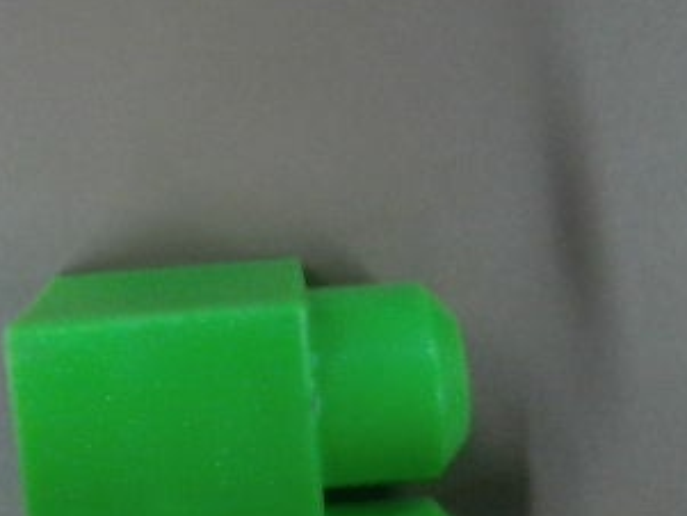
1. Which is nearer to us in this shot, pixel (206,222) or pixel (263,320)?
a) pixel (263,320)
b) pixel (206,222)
a
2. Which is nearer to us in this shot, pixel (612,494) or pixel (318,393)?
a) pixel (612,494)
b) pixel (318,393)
b
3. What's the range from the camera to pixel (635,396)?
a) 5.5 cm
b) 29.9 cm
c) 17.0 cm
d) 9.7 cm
c
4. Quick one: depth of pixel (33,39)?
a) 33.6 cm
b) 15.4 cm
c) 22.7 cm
b
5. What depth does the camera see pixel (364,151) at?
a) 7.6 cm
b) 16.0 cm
b
